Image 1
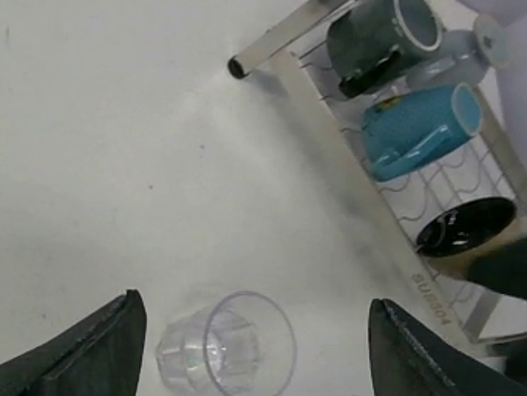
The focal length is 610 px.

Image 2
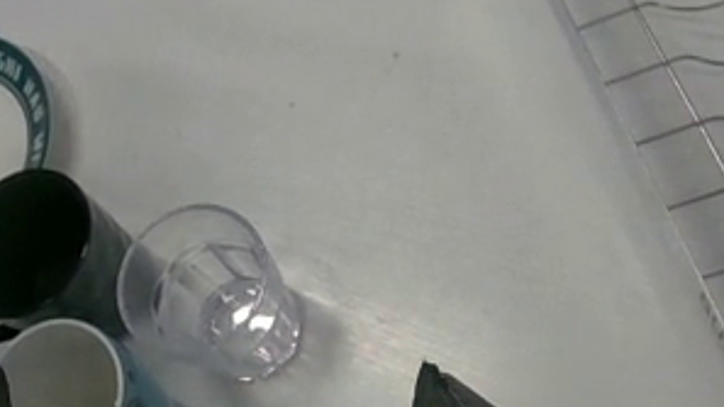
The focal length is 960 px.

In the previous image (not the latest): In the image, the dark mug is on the right.
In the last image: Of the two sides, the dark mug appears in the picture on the left.
